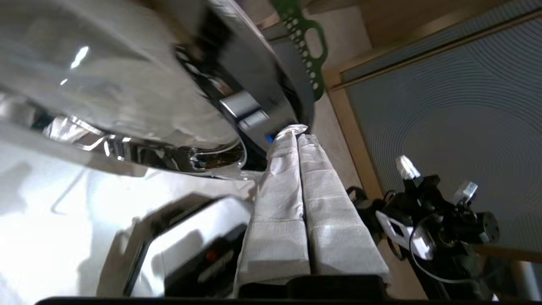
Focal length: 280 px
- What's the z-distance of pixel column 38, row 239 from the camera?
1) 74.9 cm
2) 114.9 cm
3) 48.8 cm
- 1
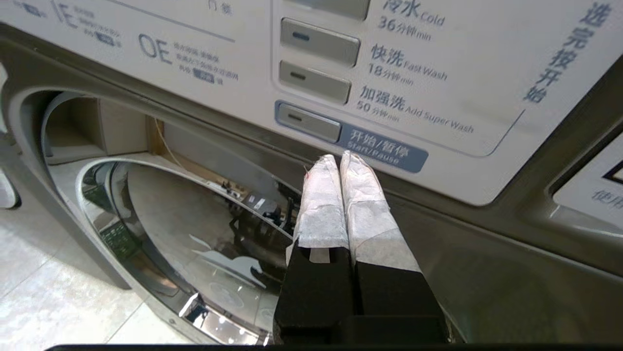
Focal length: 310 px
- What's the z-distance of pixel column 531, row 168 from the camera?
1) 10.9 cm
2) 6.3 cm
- 1
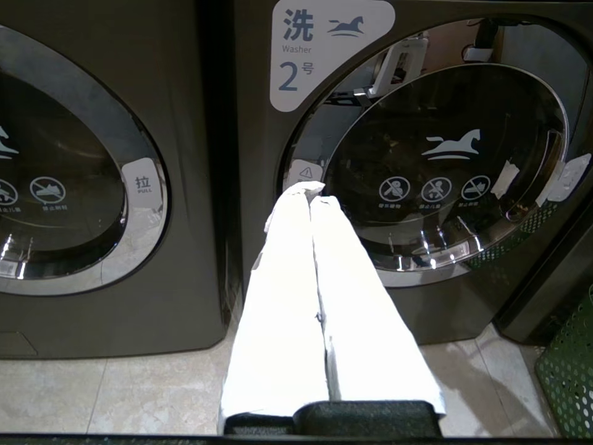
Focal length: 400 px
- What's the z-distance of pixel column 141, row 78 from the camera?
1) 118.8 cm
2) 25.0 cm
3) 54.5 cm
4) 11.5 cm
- 3
